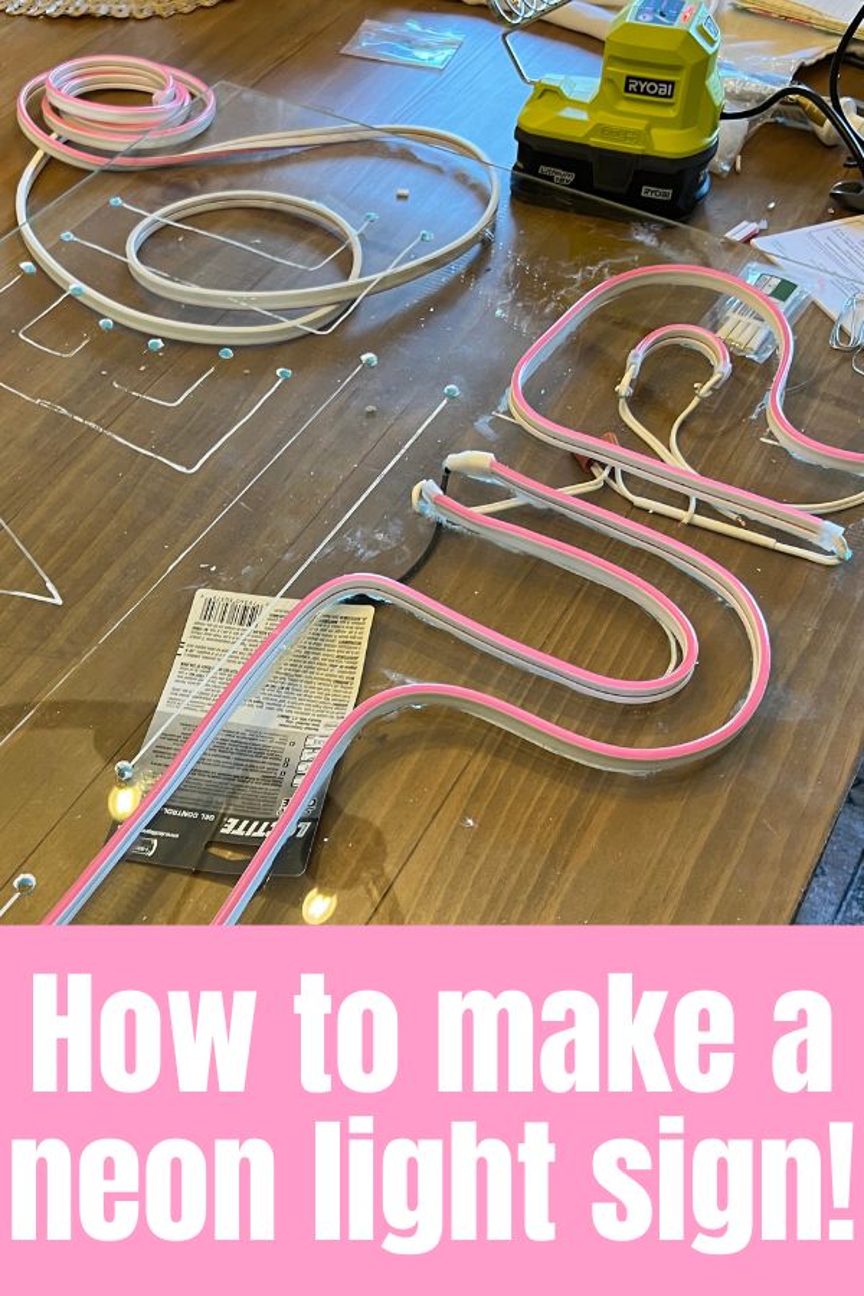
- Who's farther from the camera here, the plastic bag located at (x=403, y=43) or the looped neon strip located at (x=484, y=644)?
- the plastic bag
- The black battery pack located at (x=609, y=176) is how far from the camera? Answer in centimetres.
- 118.5 cm
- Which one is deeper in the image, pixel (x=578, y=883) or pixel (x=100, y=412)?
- pixel (x=100, y=412)
